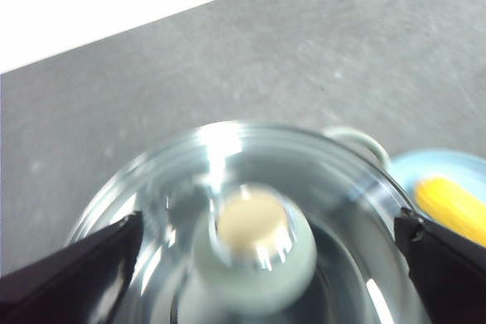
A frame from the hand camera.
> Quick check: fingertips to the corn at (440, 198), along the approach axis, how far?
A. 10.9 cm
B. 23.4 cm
B. 23.4 cm
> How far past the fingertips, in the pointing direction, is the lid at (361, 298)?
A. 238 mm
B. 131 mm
B. 131 mm
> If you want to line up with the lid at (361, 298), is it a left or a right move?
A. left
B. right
B. right
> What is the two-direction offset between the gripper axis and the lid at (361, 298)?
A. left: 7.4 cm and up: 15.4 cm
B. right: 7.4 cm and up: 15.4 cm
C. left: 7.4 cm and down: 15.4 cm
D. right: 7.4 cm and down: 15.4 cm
D. right: 7.4 cm and down: 15.4 cm
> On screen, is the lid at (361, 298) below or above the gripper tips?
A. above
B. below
B. below
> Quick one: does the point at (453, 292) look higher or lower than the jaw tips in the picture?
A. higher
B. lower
B. lower
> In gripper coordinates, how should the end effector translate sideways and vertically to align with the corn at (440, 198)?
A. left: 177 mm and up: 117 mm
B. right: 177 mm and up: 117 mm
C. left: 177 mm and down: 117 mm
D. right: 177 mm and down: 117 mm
D. right: 177 mm and down: 117 mm
